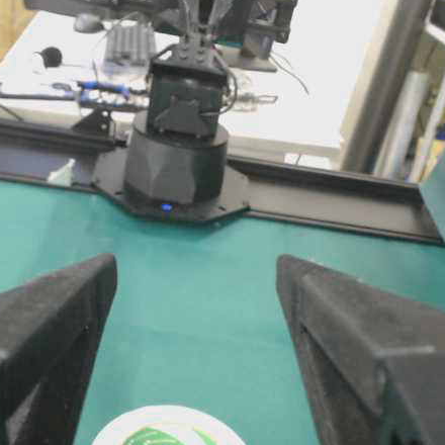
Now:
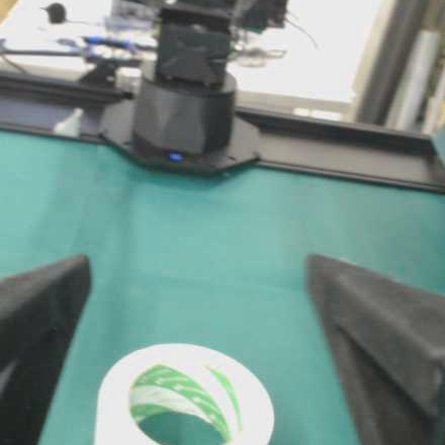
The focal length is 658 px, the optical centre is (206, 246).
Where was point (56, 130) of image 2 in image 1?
[48, 180]
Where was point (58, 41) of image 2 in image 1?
[52, 86]
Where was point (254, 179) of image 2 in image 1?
[243, 229]
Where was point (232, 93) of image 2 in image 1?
[223, 144]
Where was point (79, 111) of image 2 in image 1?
[72, 160]
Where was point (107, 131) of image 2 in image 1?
[99, 181]
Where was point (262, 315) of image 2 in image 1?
[249, 370]
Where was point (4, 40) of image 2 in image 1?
[0, 84]
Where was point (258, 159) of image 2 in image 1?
[248, 208]
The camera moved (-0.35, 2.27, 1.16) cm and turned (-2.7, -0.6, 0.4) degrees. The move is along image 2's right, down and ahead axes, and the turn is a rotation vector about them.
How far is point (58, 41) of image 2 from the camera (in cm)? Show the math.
In image 1: (52, 86)
Lens distortion: small
Without the rotation = (52, 86) rotated by (2.7, 0.6, -0.4) degrees = (56, 54)
Parallax in y = 54 - 41 = 13 px
Pixels from centre = 54 - 246 = -192 px
Depth = (focal length * move down - pixels from centre * move ahead) / parallax = (658 * 2.27 - (-192) * 1.16) / 13 = (1493.66 - (-222.72)) / 13 = 1716.38 / 13 = 132.0 cm
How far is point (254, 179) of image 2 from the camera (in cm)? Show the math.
In image 1: (243, 229)
Lens distortion: small
Without the rotation = (243, 229) rotated by (2.7, 0.6, -0.4) degrees = (250, 198)
Parallax in y = 198 - 179 = 19 px
Pixels from centre = 198 - 246 = -48 px
Depth = (focal length * move down - pixels from centre * move ahead) / parallax = (658 * 2.27 - (-48) * 1.16) / 19 = (1493.66 - (-55.68)) / 19 = 1549.34 / 19 = 81.5 cm
